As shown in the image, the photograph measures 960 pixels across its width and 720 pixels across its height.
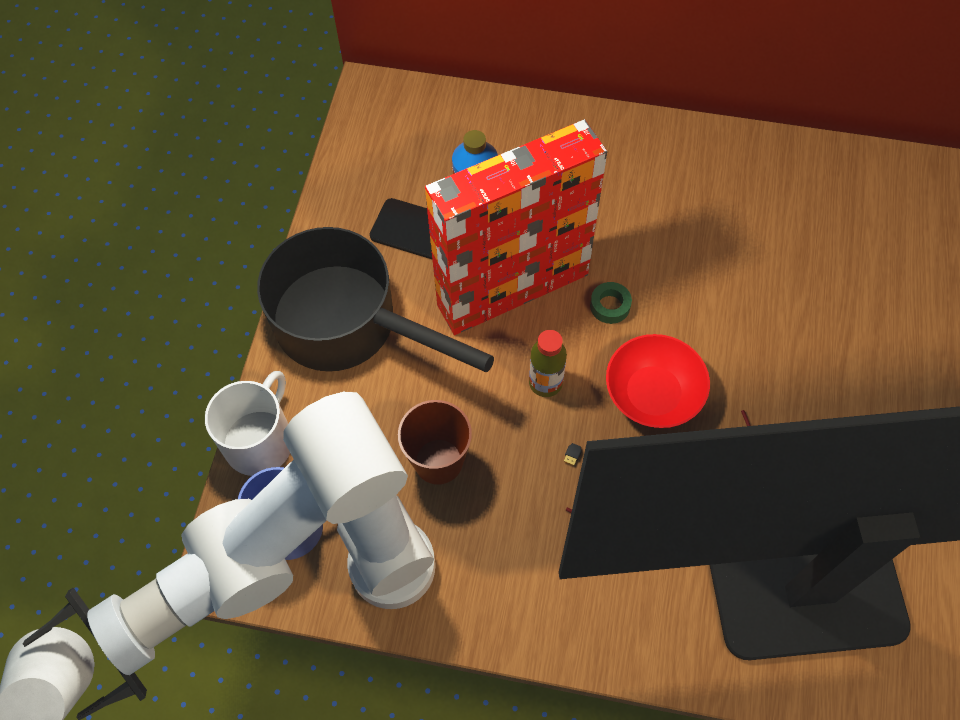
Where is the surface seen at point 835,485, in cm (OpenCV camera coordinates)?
(30.8, 10.9, 88.3)

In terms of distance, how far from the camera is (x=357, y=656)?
2.066 m

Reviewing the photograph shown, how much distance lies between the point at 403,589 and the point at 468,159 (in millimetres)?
574

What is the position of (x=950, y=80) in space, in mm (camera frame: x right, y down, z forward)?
(657, -390, 1422)

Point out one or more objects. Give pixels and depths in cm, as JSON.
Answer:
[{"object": "monitor", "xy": [773, 512], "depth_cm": 93.9}, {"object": "box", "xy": [515, 225], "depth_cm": 121.8}]

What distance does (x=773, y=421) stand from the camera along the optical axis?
132.4 centimetres

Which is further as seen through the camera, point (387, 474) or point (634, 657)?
point (634, 657)

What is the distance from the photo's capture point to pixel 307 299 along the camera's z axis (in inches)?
55.48

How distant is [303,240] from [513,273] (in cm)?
28.7

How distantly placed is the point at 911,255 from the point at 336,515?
960 mm

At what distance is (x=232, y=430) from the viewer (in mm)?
1324

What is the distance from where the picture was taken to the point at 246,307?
7.969 ft

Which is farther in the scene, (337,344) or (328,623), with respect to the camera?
(337,344)

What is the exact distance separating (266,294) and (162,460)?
1.049m

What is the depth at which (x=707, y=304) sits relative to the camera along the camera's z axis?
4.600ft

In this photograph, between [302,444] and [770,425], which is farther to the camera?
[302,444]

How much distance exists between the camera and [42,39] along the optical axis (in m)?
2.814

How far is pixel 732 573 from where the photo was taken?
1226 millimetres
